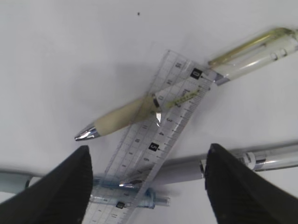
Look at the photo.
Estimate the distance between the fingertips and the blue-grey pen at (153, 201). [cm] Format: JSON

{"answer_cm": 5.5}

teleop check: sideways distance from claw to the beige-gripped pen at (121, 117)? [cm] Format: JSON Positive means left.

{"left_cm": 1.5}

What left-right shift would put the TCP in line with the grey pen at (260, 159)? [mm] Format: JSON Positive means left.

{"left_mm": -73}

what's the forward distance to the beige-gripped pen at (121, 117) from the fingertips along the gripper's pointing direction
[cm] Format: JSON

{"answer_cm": 1.7}

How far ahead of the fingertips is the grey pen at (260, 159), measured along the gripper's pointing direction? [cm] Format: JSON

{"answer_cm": 1.8}

